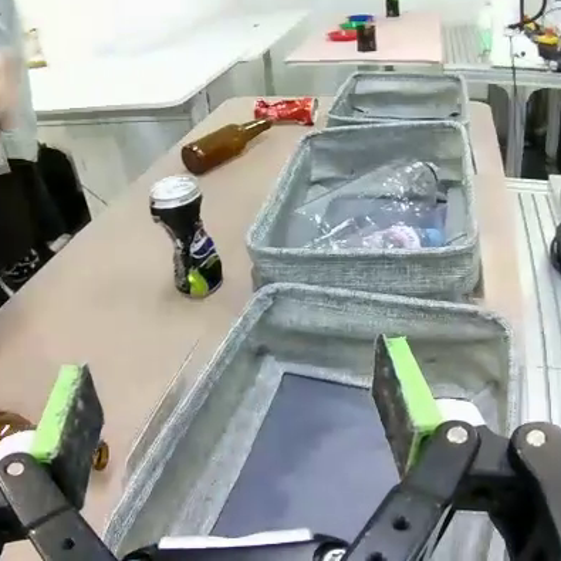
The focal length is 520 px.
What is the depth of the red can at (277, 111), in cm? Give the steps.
Physical span ~ 11.7 cm
Edge pixels: (254, 111), (314, 111)
Span in pixels = 314 - 254 = 60 px
Distance from the camera = focal length * physical span / span in pixels = 520 * 11.7 / 60 = 101.4 cm
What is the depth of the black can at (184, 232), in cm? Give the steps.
Physical span ~ 13.6 cm
Edge pixels: (168, 176), (202, 295)
Span in pixels = sqrt((202 - 168)**2 + (295 - 176)**2) = 124 px
Distance from the camera = focal length * physical span / span in pixels = 520 * 13.6 / 124 = 57.0 cm
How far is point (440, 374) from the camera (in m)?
0.398
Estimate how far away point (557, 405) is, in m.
0.485
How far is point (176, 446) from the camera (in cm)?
33.9
